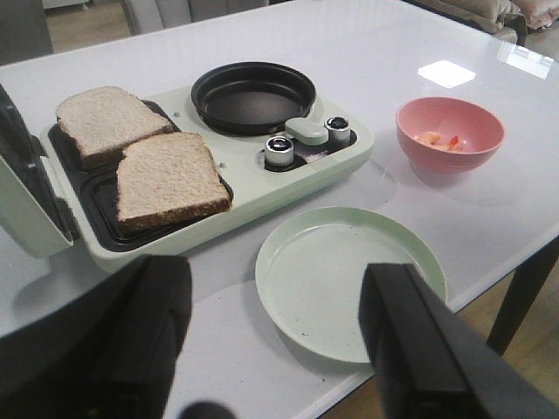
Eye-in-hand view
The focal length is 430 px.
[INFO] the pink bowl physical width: 13.3 centimetres.
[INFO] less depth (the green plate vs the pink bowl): The green plate.
